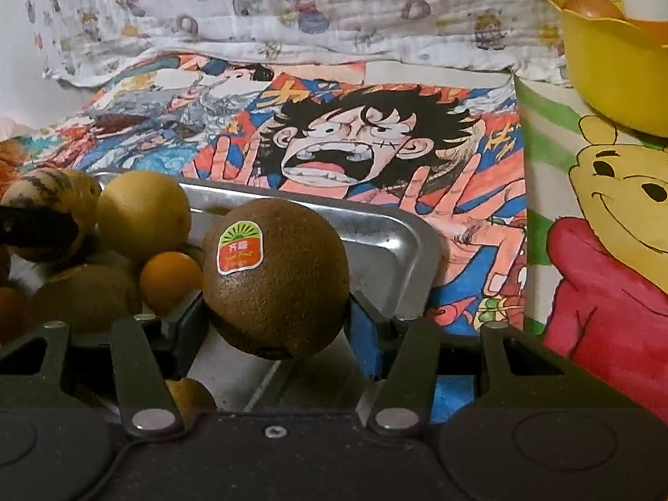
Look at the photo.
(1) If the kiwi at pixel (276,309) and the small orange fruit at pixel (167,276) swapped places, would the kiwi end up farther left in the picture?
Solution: yes
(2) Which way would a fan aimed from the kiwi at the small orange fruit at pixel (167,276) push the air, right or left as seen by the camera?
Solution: left
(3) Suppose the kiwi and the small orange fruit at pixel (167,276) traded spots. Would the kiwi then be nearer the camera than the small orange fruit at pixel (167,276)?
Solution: no
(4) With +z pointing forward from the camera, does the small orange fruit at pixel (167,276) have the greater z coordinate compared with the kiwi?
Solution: yes
